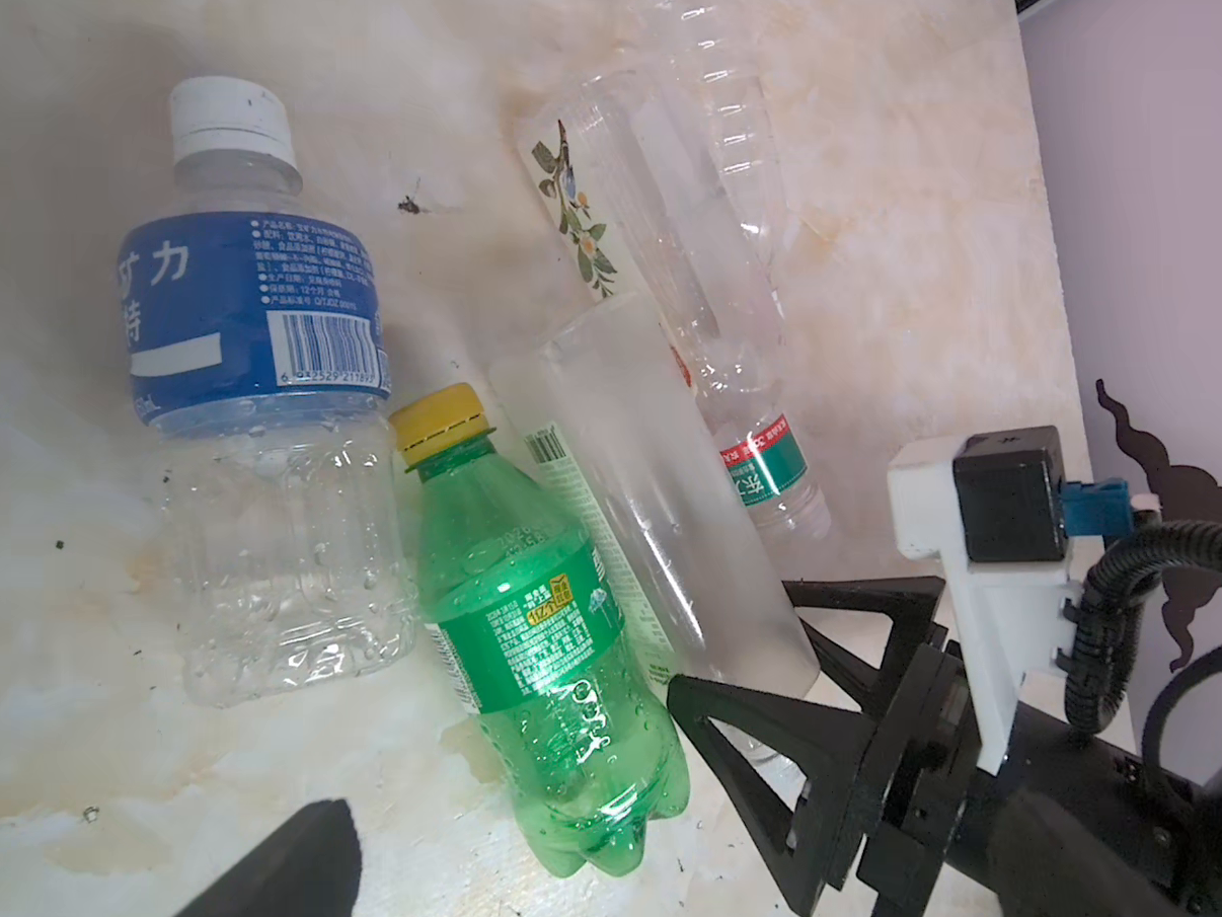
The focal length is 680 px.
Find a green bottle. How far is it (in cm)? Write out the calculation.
Pixel: (514, 595)
Opposite edges: (425, 398), (637, 864)
Size in pixels = √((637 - 425)² + (864 - 398)²) = 512 px
True size ≈ 16.3 cm
Distance from the camera = focal length × true size / size in pixels = 680 × 16.3 / 512 = 21.6 cm
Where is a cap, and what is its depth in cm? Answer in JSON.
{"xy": [230, 113], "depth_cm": 19.1}
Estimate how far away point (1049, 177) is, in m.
0.674
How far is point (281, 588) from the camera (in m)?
0.178
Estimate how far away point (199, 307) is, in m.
0.169
